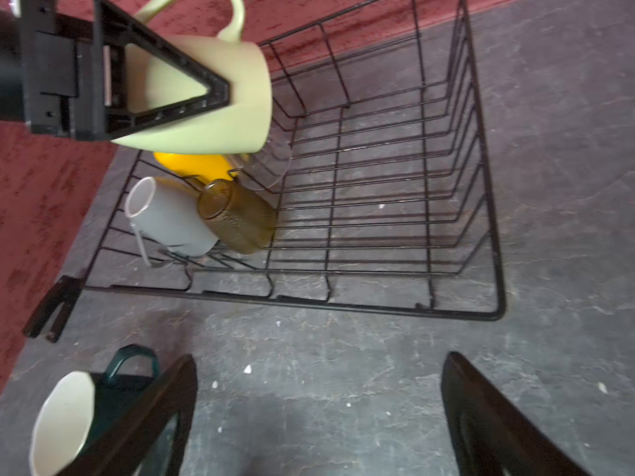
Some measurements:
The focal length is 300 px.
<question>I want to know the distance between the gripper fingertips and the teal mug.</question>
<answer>312 millimetres</answer>
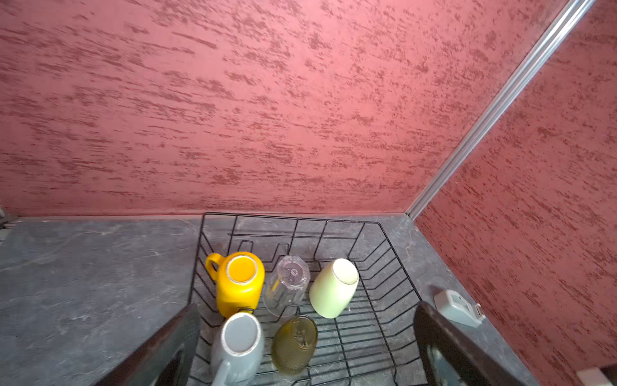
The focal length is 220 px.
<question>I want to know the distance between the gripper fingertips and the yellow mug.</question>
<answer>296 millimetres</answer>
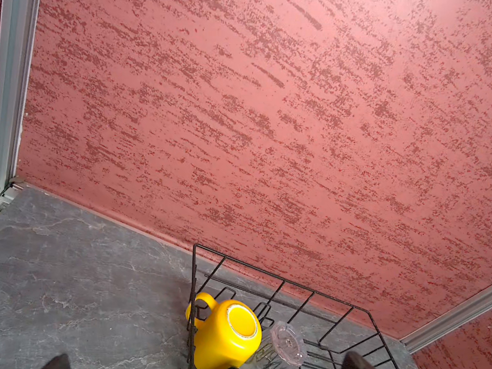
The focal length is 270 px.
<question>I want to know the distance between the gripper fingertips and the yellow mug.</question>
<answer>304 millimetres</answer>
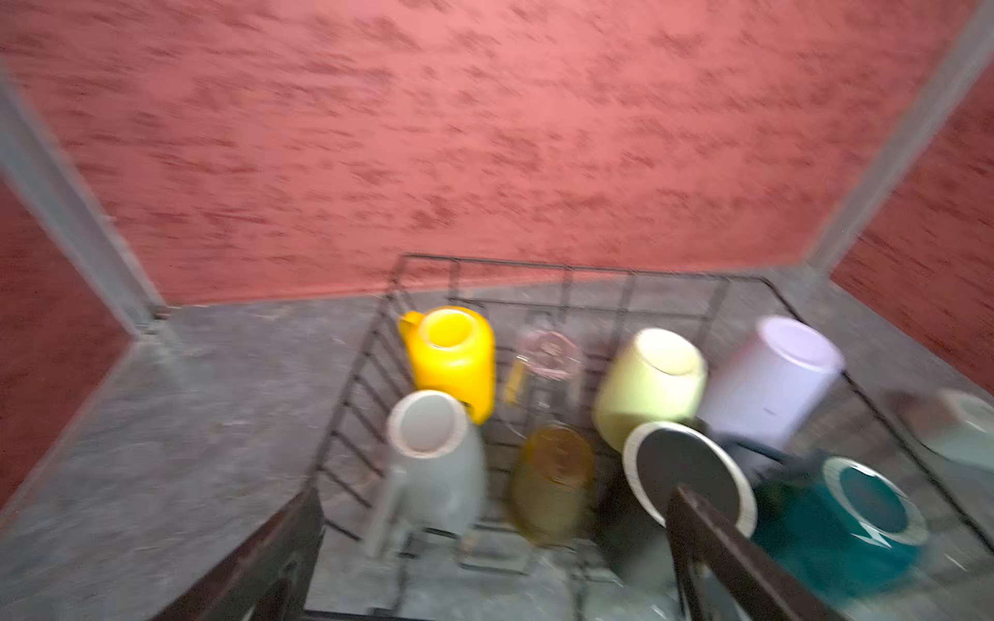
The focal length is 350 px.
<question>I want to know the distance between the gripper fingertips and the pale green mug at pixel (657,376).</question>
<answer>243 millimetres</answer>
